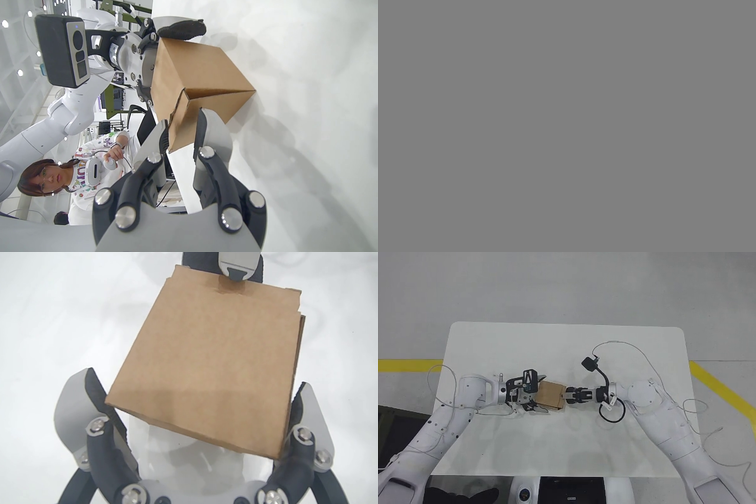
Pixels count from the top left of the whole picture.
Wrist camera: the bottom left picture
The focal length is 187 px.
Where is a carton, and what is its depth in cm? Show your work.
Position in the image: (216, 361)
Endpoints: (134, 342), (294, 376)
Span in pixels = √((294 - 134)² + (376 - 342)²) = 164 px
Actual span ≈ 8.2 cm
Distance = focal length × actual span / span in pixels = 187 × 8.2 / 164 = 9.3 cm
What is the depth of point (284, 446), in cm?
8.1
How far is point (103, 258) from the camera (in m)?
0.226
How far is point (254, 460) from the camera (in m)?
0.149
